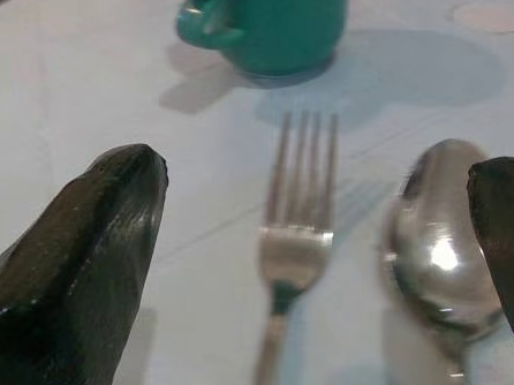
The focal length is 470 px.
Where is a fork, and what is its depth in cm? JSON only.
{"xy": [296, 233], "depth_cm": 15.5}
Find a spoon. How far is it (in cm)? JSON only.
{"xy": [432, 255], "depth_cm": 12.9}
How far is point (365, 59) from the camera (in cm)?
24.9
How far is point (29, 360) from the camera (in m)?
0.06
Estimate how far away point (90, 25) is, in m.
0.31
